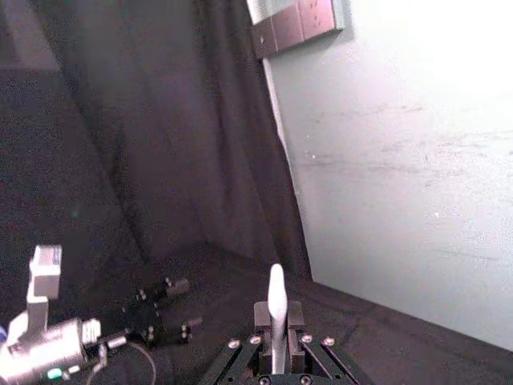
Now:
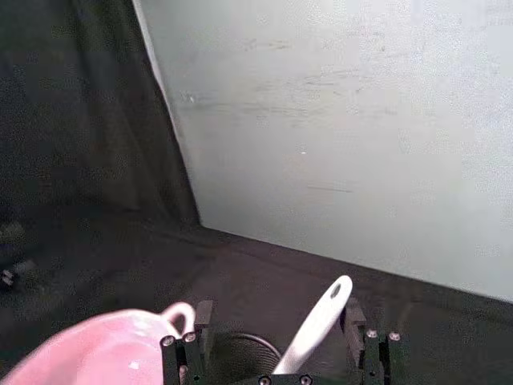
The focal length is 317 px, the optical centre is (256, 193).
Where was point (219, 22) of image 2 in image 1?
[348, 89]
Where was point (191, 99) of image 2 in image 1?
[314, 156]
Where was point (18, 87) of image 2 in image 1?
[171, 150]
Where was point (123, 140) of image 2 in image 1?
[247, 194]
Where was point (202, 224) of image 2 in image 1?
[314, 279]
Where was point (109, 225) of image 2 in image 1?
[241, 278]
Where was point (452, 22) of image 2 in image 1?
out of view
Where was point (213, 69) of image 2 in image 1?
[339, 130]
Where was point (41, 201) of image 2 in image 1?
[175, 247]
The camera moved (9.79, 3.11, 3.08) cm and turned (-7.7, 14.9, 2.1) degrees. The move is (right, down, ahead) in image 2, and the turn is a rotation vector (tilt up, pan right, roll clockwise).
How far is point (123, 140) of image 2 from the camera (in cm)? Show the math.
Match in image 1: (247, 194)
Lens distortion: small
Without the rotation = (247, 194) rotated by (7.7, -14.9, -2.1) degrees = (161, 152)
Shift in x = 161 - 123 = 38 px
Pixels from centre = 161 - 256 = -95 px
Depth = (focal length * move right - pixels from centre * move ahead) / shift = (317 * 9.79 - (-95) * 3.08) / 38 = (3103.43 - (-292.6)) / 38 = 3396.03 / 38 = 89.4 cm
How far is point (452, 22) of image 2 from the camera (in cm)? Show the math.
Match in image 1: out of view, so can't triangulate
Depth ≈ 49.2 cm
